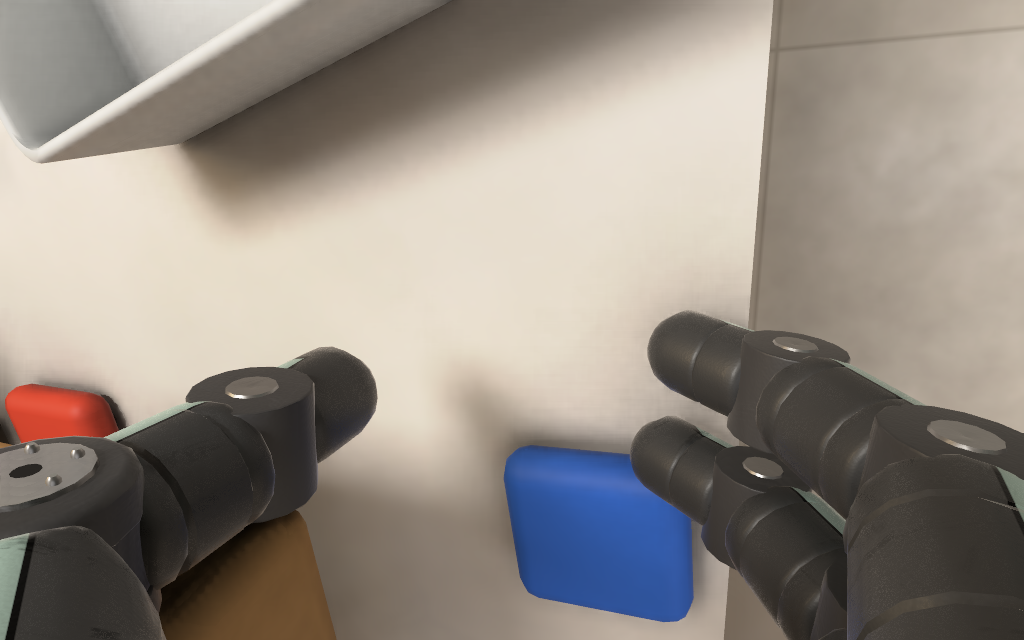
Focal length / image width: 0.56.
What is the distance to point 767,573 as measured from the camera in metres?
0.114

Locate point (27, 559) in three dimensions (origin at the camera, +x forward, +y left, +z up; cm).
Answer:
(6.9, 5.6, -2.8)

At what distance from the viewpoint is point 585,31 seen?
14.7cm

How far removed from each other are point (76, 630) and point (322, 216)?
152 millimetres

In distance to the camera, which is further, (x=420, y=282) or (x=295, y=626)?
(x=420, y=282)

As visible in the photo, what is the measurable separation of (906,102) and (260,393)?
87.5 cm

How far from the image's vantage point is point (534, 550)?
196 millimetres

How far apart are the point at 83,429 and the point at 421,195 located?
8.26 inches

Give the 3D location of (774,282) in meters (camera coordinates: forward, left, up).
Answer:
(0.877, -0.391, 0.056)

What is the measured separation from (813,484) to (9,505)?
0.122 m

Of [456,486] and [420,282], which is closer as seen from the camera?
[420,282]

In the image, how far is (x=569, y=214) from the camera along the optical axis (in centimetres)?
16.7

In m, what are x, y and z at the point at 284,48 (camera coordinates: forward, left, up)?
(0.140, 0.054, 0.065)

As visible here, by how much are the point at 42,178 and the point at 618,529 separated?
260 millimetres

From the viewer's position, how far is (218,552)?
0.112 meters

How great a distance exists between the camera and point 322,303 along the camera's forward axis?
21.1 cm

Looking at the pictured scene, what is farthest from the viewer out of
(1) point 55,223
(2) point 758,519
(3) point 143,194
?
(1) point 55,223

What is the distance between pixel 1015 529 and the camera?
0.064 meters

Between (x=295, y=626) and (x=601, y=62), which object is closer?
(x=295, y=626)

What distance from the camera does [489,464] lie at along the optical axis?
0.212 m

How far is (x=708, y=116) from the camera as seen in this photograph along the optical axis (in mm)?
145

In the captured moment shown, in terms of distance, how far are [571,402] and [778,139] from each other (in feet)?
2.478

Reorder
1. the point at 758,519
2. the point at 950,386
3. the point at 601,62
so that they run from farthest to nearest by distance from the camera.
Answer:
the point at 950,386 → the point at 601,62 → the point at 758,519
